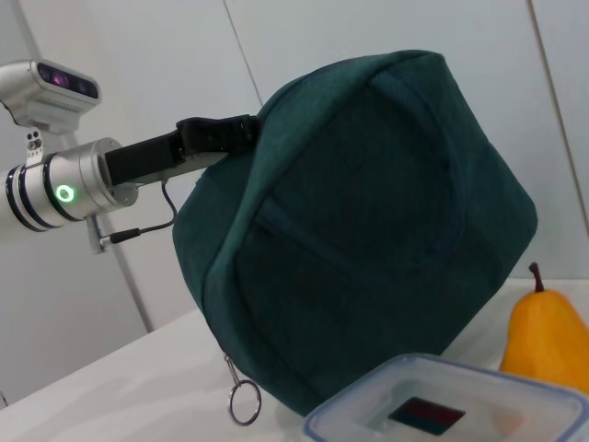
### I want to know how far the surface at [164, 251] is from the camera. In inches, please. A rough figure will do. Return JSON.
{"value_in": 44}

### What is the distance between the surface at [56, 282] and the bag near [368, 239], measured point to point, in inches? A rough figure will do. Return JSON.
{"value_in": 42}

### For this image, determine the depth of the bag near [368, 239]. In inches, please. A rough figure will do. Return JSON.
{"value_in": 13}

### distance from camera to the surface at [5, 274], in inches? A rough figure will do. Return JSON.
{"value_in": 46}

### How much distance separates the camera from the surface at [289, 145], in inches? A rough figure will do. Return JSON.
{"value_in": 12}

